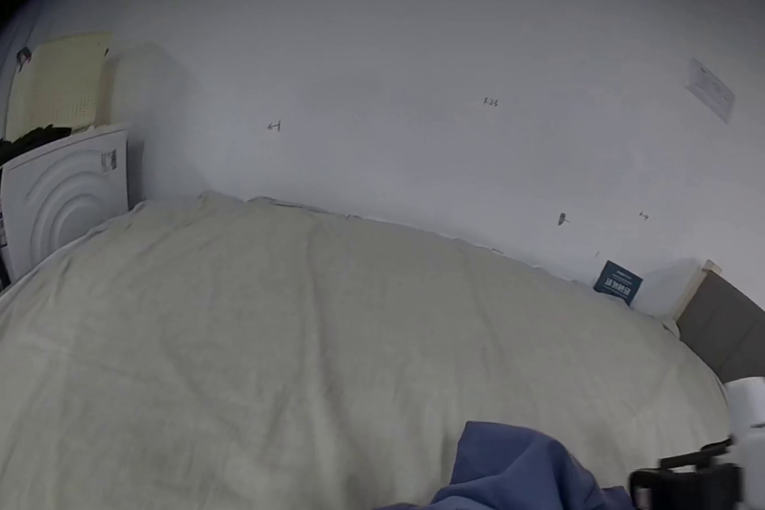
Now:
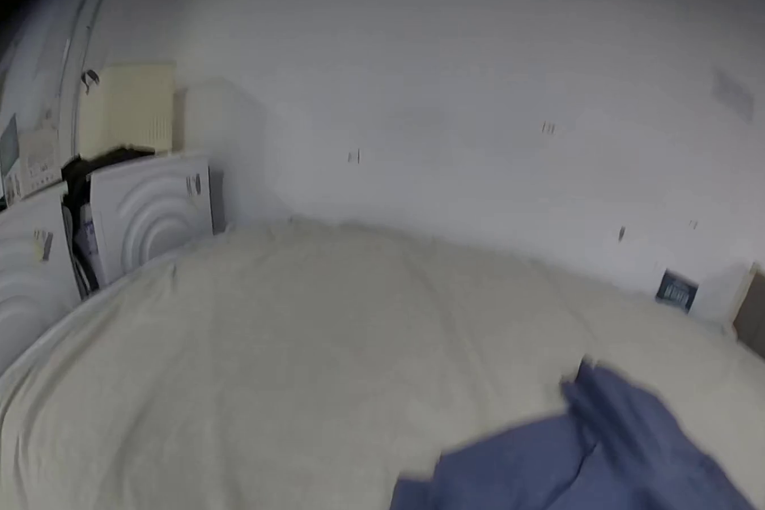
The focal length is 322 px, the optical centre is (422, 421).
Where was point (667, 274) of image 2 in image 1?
[608, 265]
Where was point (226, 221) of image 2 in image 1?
[142, 196]
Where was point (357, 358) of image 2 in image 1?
[190, 392]
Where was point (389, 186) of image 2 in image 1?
[309, 158]
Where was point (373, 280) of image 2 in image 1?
[248, 276]
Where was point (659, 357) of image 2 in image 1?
[580, 367]
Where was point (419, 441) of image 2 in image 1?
[229, 508]
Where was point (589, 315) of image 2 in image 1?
[501, 313]
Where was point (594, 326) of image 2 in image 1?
[504, 329]
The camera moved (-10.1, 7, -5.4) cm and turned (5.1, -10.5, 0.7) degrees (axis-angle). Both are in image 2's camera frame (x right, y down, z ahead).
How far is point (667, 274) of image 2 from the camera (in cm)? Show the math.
Match in image 1: (608, 265)
Lens distortion: too large to triangulate
Estimated depth ≈ 89.8 cm
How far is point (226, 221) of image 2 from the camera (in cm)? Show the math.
Match in image 1: (142, 196)
Lens distortion: too large to triangulate
Estimated depth ≈ 108.1 cm
